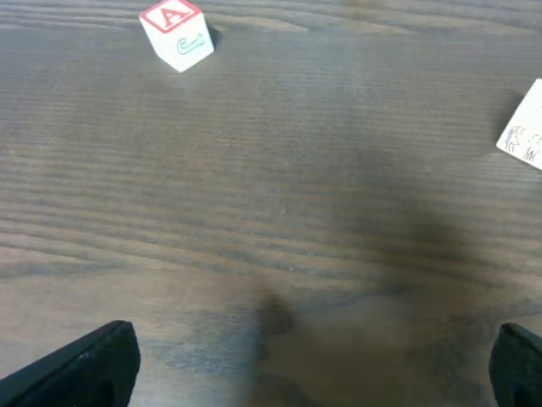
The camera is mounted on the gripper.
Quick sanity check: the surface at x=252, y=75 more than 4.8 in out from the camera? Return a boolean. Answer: true
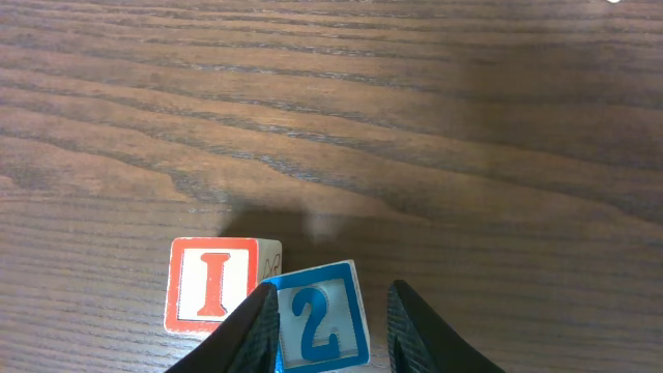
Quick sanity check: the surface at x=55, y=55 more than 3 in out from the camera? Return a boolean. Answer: true
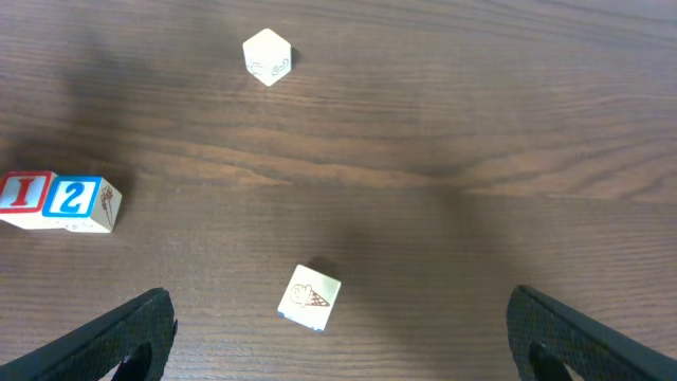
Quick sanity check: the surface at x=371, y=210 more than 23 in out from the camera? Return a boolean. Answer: false
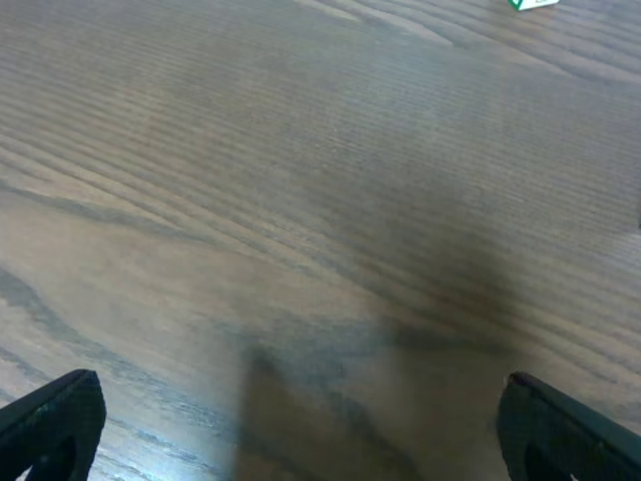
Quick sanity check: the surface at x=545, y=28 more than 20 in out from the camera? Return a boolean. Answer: false
